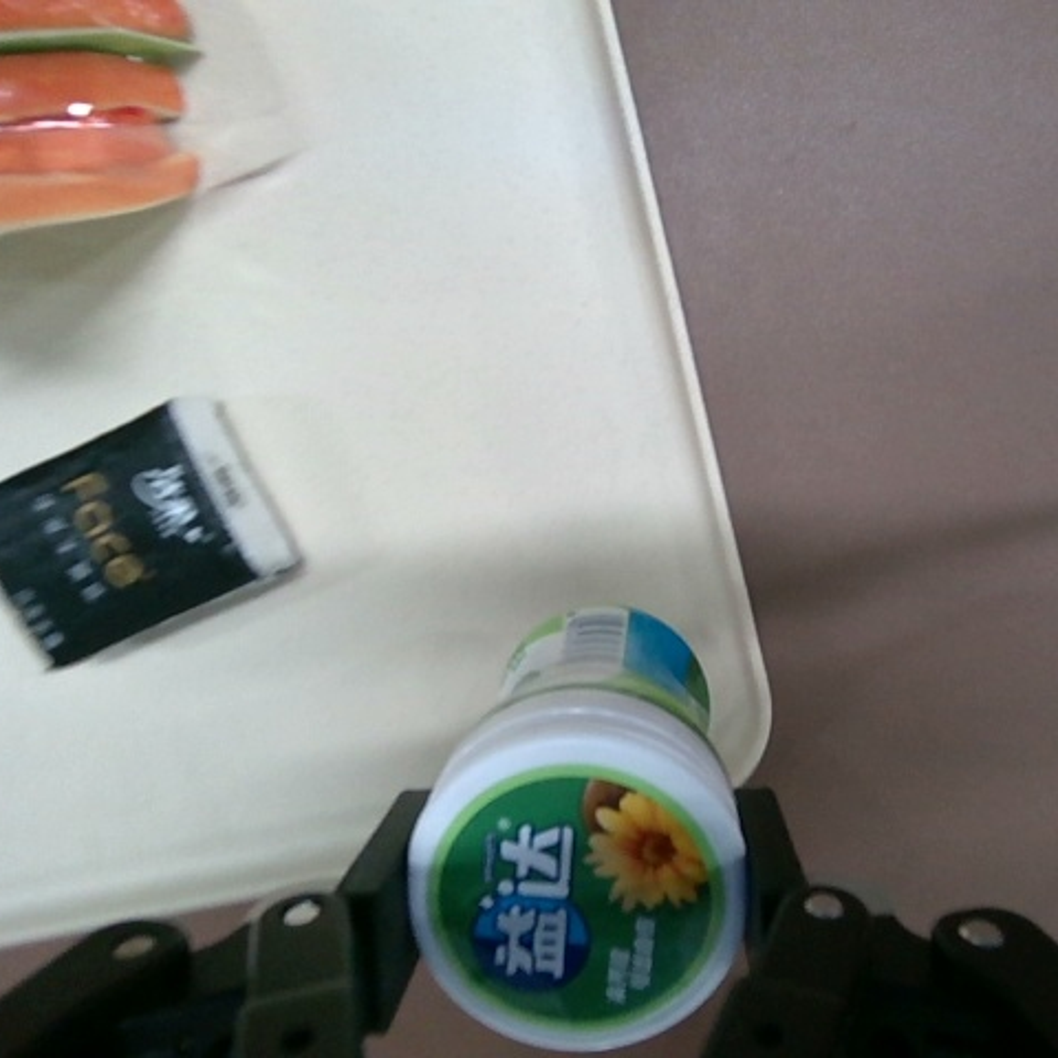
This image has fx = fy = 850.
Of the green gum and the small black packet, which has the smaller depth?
the green gum
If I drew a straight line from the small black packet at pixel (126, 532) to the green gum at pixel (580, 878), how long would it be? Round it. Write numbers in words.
seventeen centimetres
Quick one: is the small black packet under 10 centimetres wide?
yep
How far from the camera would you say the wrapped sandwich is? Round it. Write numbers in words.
twenty centimetres
